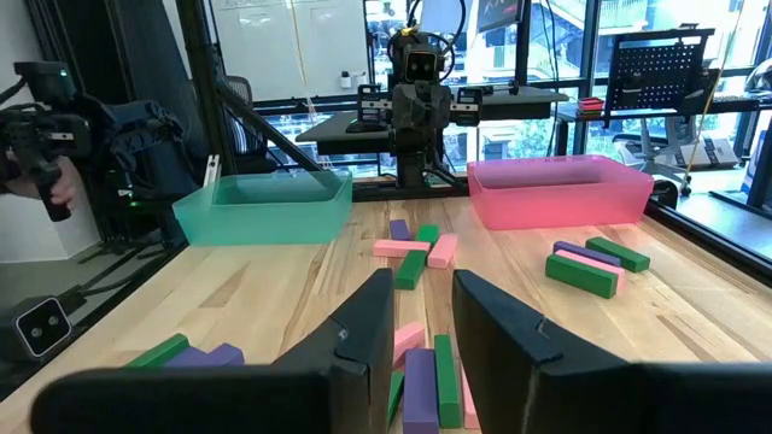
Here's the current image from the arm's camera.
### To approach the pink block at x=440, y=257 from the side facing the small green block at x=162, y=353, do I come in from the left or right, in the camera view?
Left.

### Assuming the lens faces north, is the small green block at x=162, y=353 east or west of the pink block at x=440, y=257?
West.

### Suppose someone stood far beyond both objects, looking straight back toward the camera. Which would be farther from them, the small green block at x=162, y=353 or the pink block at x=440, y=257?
The small green block.

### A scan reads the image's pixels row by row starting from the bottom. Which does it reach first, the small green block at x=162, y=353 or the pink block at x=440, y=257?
The small green block.

